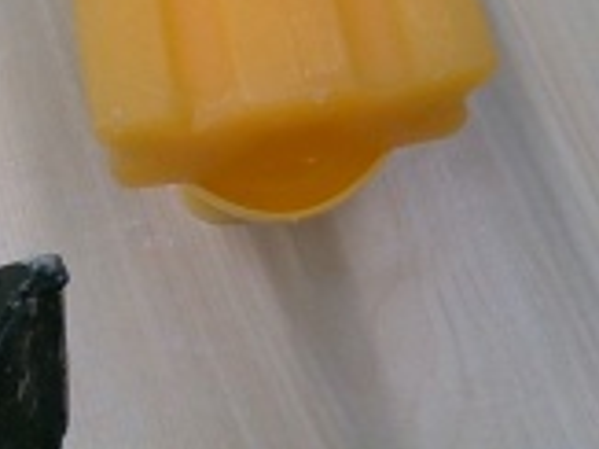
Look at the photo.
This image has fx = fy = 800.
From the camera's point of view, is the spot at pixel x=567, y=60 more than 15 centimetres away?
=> Yes.
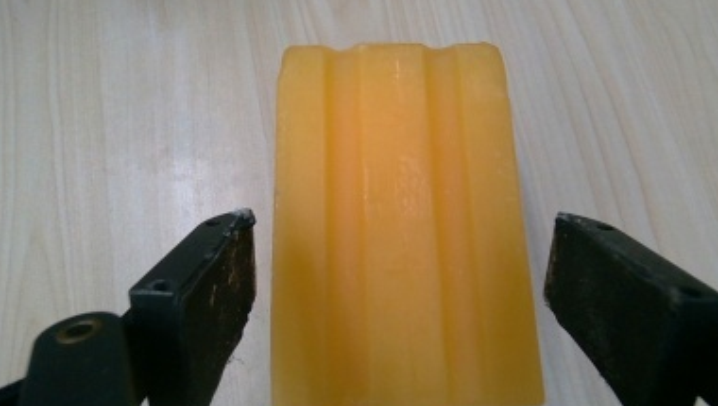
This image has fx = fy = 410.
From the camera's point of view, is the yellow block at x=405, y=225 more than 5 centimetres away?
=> Yes.
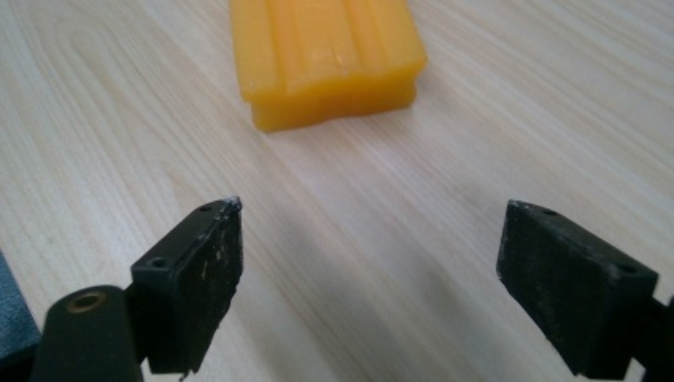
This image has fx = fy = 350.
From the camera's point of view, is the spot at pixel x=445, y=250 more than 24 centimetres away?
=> No.
